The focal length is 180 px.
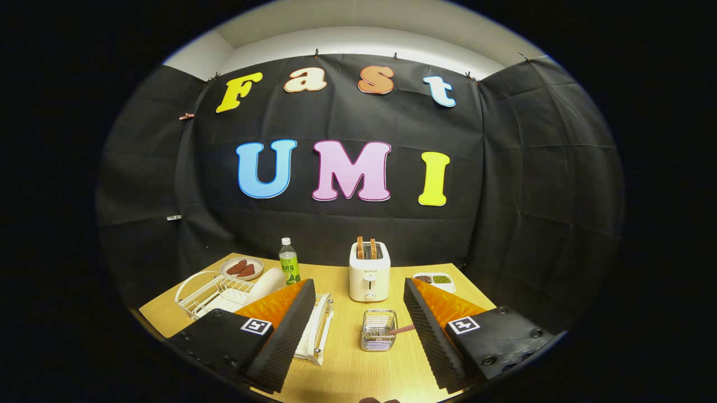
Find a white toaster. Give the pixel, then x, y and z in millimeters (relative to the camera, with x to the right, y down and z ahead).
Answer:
(369, 278), at (15, 218, 471)

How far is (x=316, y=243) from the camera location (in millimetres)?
822

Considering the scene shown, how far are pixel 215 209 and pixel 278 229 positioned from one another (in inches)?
16.43

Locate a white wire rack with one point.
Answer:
(209, 295)

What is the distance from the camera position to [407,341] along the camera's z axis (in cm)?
32.3

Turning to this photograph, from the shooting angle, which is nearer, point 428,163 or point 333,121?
point 333,121

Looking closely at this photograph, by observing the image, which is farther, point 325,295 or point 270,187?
point 270,187

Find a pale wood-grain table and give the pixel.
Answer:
[347,364]

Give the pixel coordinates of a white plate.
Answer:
[268,285]

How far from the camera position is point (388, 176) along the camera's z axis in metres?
0.811

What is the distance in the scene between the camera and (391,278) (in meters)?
0.676

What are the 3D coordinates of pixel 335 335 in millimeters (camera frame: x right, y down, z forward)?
(-73, 368, 354)

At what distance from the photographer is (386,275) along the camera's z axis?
19.17 inches

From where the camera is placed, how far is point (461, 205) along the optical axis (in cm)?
87.4

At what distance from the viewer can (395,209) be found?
2.733 ft

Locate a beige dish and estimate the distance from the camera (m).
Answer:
[242,268], 0.610 m

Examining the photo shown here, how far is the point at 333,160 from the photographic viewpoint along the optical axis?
2.545 feet

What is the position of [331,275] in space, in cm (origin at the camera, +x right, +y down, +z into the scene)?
(-13.2, 30.9, 69.0)

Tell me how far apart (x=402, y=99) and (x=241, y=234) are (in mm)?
1156

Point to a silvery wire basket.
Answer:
(378, 330)

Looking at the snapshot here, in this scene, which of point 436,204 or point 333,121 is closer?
point 333,121

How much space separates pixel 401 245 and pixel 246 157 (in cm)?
91.6

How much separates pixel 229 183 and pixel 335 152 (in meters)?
0.579
